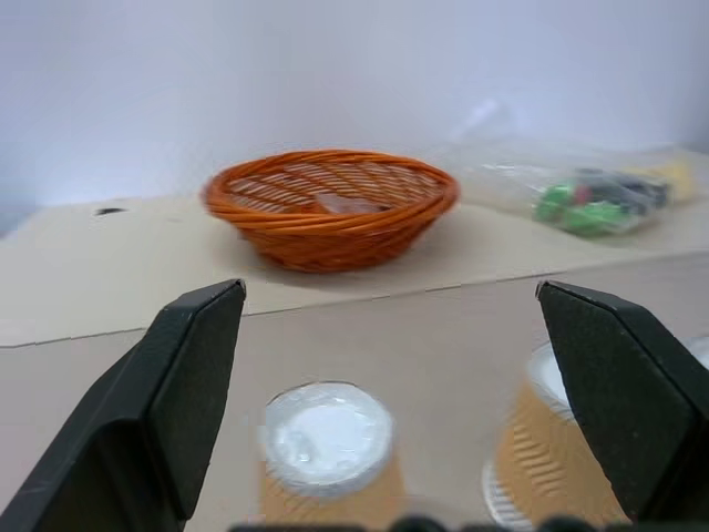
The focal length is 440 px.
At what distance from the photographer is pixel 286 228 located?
1.222ft

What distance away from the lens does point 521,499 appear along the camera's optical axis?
19.9cm

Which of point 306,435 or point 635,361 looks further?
point 306,435

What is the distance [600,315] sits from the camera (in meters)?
0.078

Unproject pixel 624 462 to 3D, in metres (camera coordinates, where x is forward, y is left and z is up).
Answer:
(0.072, -0.045, -0.033)

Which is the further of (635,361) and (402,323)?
(402,323)

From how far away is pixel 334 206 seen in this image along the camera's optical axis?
51.2 cm

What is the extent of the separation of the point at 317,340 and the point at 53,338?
21.9 cm

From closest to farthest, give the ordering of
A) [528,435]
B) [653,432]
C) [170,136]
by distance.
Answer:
[653,432] < [528,435] < [170,136]

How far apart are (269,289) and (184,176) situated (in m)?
0.369

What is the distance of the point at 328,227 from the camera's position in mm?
371

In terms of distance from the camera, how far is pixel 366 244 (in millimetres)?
404

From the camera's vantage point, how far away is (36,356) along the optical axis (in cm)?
33.7

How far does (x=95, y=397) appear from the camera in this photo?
0.201 feet

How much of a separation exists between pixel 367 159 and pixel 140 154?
353 millimetres

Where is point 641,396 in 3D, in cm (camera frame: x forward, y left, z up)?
(6.7, -4.5, -2.0)

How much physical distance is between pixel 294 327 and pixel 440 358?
11.9 cm

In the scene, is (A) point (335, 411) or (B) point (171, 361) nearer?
(B) point (171, 361)

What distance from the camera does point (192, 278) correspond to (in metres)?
0.437

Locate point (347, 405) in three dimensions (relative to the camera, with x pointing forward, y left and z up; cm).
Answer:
(16.6, 0.3, -5.2)

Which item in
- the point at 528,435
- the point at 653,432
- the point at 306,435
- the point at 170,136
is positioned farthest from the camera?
the point at 170,136

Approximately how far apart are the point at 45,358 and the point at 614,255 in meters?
0.525

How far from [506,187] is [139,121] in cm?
53.5
